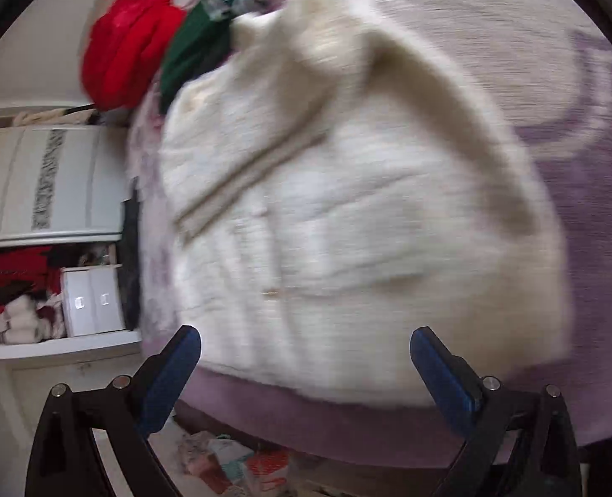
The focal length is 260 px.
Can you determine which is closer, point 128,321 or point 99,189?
point 128,321

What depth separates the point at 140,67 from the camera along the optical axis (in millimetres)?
824

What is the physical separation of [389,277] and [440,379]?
153 millimetres

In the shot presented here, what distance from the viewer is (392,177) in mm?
225

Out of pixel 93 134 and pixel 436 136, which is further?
pixel 93 134

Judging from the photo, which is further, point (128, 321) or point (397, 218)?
point (128, 321)

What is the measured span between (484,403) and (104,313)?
1.972m

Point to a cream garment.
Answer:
(344, 228)

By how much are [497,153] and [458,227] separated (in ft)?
0.239

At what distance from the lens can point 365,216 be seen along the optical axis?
243 millimetres

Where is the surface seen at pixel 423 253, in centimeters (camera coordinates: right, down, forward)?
(10.0, 0.4, 20.3)

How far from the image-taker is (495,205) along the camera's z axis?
16.1 cm

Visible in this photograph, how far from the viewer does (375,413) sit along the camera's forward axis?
0.254 metres

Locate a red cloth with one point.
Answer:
(129, 47)

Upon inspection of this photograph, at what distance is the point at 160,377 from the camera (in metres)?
0.069

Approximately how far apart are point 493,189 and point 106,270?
80.02 inches

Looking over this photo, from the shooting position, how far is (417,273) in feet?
0.681

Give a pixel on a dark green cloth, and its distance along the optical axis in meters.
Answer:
(201,38), 0.377 meters

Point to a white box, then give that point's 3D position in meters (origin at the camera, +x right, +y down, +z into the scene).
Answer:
(91, 301), at (-1.467, 0.364, 1.293)

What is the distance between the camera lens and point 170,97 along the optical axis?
0.504 metres

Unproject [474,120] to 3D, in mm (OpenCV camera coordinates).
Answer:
(145, -109, 167)
